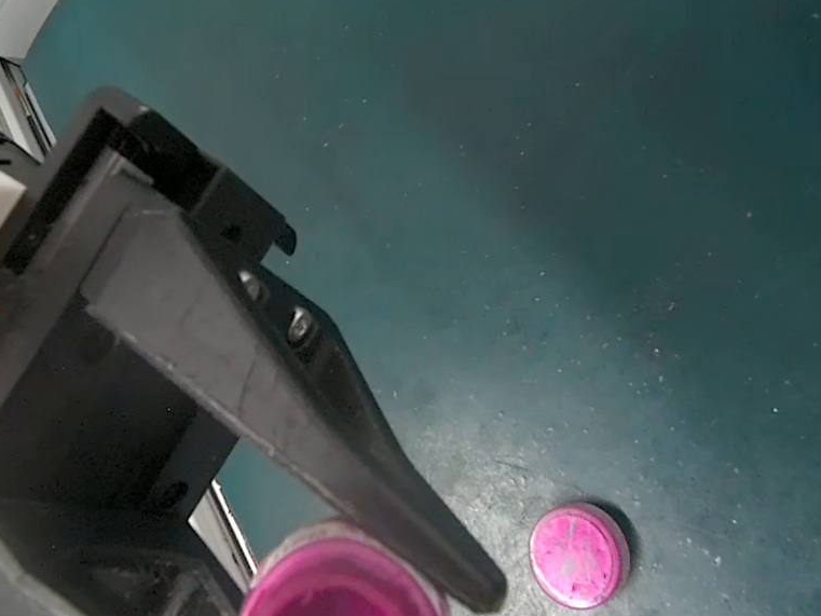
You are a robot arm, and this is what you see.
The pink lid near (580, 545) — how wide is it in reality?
3.5 centimetres or so.
